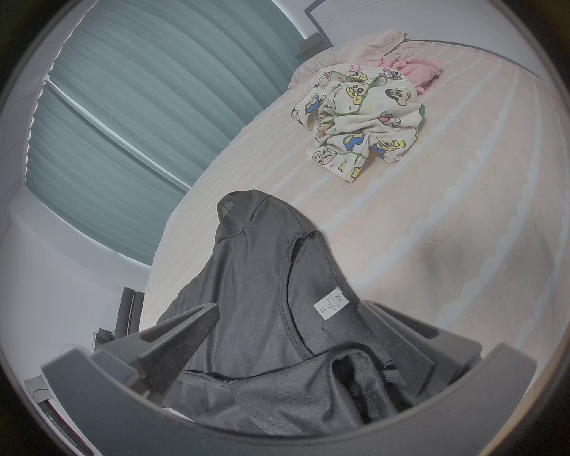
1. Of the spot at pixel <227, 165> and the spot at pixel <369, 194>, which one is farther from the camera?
spot at pixel <227, 165>
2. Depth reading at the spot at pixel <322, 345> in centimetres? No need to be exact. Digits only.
13
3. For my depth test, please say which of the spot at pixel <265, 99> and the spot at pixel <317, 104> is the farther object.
spot at pixel <265, 99>
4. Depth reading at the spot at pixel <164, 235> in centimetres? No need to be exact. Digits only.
103
